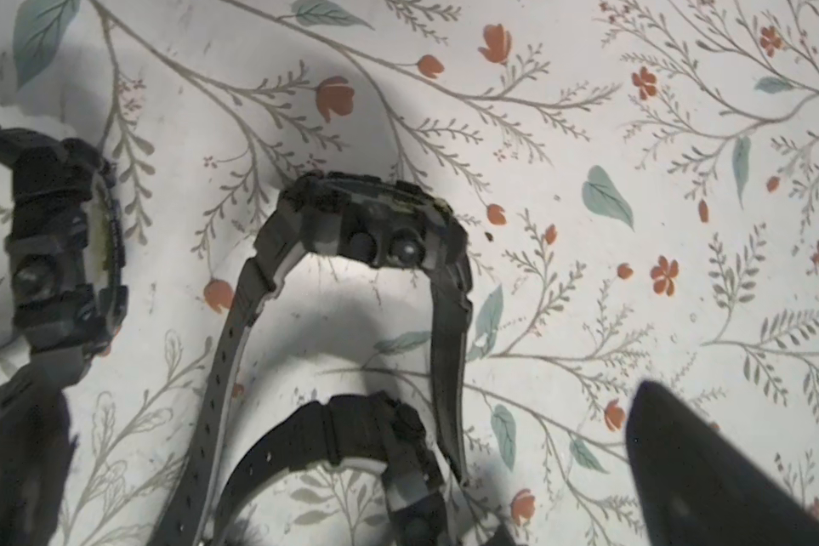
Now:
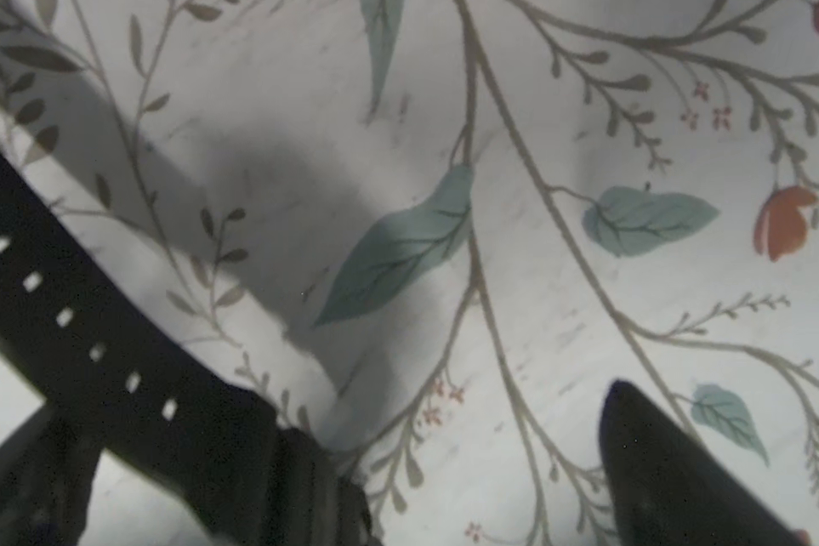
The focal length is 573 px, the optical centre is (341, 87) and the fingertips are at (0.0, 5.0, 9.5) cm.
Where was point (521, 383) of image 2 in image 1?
[175, 58]
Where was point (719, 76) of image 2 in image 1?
out of view
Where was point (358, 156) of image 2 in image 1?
out of view
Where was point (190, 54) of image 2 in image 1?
out of view
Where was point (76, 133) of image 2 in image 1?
out of view
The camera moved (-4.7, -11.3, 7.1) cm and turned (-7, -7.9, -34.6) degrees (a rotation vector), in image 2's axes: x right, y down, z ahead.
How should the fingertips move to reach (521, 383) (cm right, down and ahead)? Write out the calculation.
Same point in image 1: (175, 58)
Lens distortion: small
Corrected for the turn = (175, 58) rotated by (7, 7.9, 34.6) degrees = (316, -74)
Disparity in y = -74 - 383 = -457 px
Pixels from centre = -74 - 87 = -161 px
Depth = (focal length * move down - pixels from centre * move ahead) / disparity = (573 * (-11.3) - (-161) * 7.1) / (-457) = (-6474.9 - (-1143.1)) / (-457) = -5331.8 / (-457) = 11.7 cm
Right of the camera ≈ 3.7 cm
Down from the camera ≈ 5.7 cm
From the fingertips = (right, down, depth) - fingertips = (3.7, 5.7, 11.7) - (0.0, 5.0, 9.5) = (3.7, 0.7, 2.2) cm
Between the fingers? no
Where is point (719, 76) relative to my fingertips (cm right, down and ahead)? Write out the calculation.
Same point in image 1: out of view, so can't triangulate
Depth ≈ 11.8 cm
Right of the camera = (x - centre x) * depth / focal length = (719 - 341) * 11.8 / 573 = 7.8 cm
Down from the camera = (y - centre y) * depth / focal length = (76 - 87) * 11.8 / 573 = -0.2 cm
From the fingertips = (right, down, depth) - fingertips = (7.8, -0.2, 11.8) - (0.0, 5.0, 9.5) = (7.8, -5.2, 2.3) cm
Between the fingers? no
